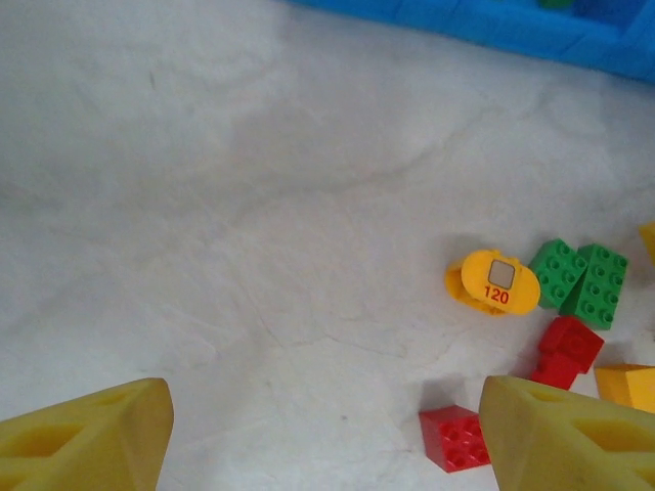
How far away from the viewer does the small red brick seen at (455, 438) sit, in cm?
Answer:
roughly 26.3 cm
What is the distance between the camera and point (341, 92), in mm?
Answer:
roughly 349 mm
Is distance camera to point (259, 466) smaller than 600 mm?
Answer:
yes
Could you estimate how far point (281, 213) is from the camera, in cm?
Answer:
roughly 32.1 cm
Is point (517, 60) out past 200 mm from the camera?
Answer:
yes
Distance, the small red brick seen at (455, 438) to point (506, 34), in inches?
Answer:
roughly 12.8 in
